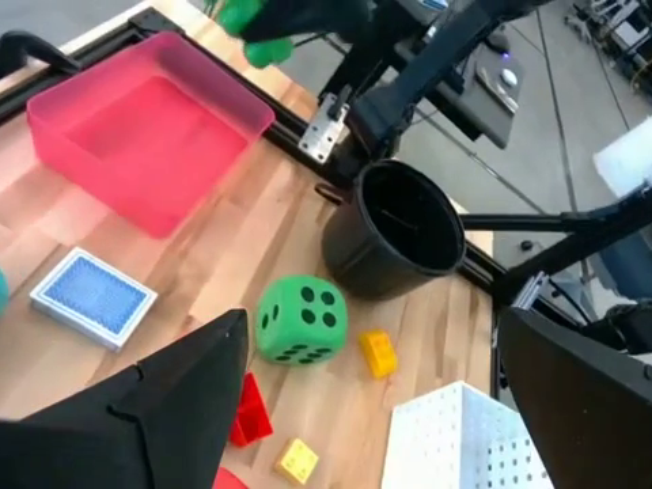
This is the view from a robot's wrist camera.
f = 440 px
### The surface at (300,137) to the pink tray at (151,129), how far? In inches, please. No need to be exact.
Approximately 9 inches.

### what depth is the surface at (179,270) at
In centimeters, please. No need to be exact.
About 50 centimeters from the camera.

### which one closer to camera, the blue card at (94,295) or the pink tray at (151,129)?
That's the blue card.

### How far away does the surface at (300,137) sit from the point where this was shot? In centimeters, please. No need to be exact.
Around 72 centimeters.

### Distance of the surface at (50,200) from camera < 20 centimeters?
No.

